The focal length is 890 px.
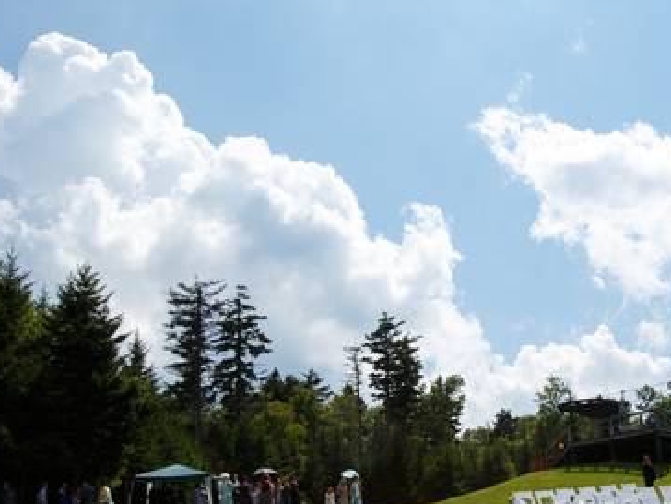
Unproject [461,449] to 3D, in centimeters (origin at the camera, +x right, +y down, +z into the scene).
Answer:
(687, 1073, 4689)

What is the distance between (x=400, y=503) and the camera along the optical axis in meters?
40.7

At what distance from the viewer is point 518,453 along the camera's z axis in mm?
52673

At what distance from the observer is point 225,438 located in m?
49.7

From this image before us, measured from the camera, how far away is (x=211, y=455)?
163 ft

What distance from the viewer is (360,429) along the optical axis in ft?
198

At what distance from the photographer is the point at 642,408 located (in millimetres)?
33955

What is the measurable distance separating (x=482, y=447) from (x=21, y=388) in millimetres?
27623

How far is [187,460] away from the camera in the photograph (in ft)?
129

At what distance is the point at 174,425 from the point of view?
40.7 meters

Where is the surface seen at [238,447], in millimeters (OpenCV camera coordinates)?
(-4905, 10524, 48201)

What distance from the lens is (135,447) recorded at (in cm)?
3444

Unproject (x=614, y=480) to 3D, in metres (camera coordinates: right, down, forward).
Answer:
(9.38, 7.72, 28.22)
